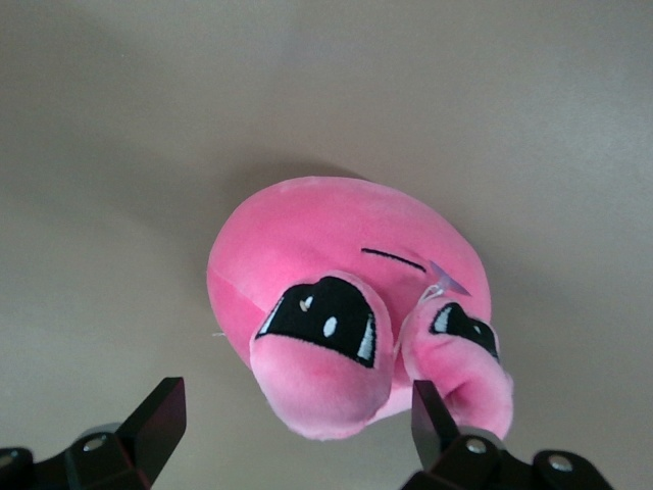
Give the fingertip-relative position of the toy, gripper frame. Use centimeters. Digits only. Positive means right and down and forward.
(1.9, -4.1, 0.0)

